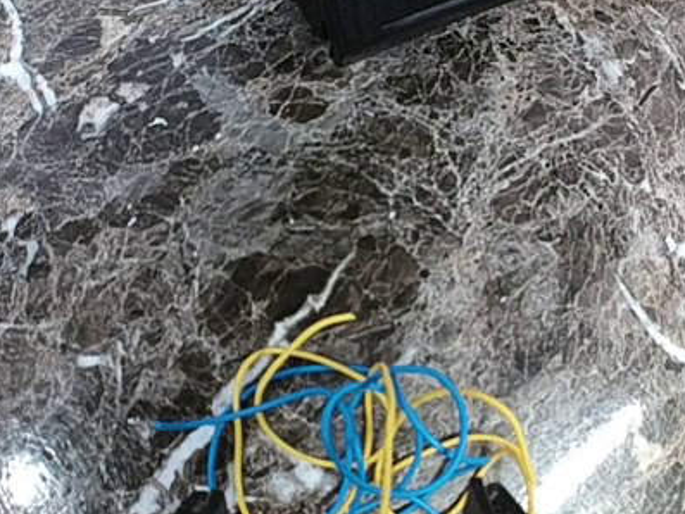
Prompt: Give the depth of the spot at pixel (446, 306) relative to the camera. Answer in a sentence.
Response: From the lens, the spot at pixel (446, 306) is about 187 mm away.

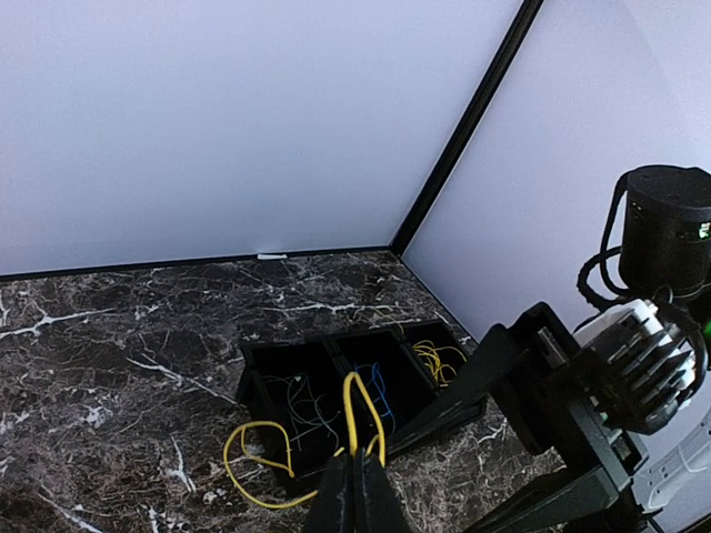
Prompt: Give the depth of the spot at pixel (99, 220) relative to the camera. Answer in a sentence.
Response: From the lens, the spot at pixel (99, 220) is about 491 mm away.

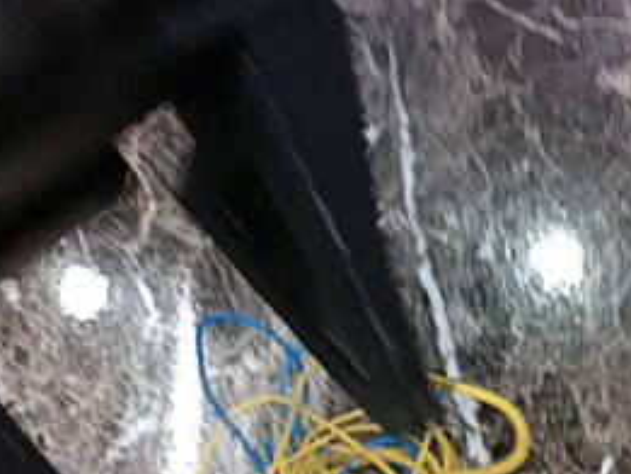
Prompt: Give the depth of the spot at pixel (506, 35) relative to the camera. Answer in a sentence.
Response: From the lens, the spot at pixel (506, 35) is about 354 mm away.

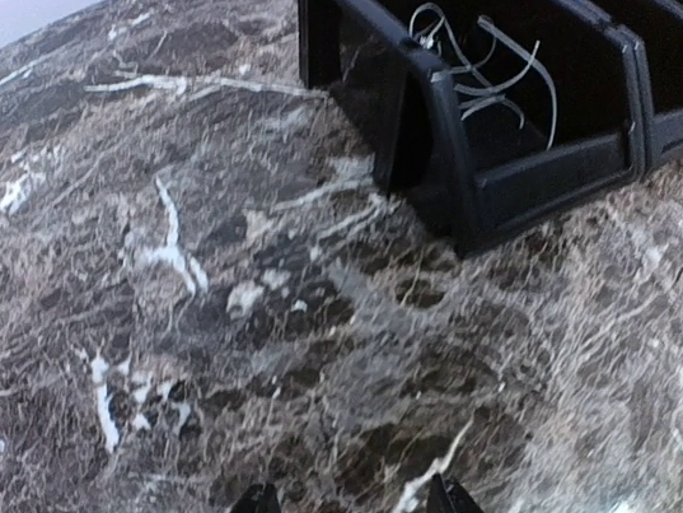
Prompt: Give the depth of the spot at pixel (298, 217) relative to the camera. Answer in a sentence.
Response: From the lens, the spot at pixel (298, 217) is about 192 mm away.

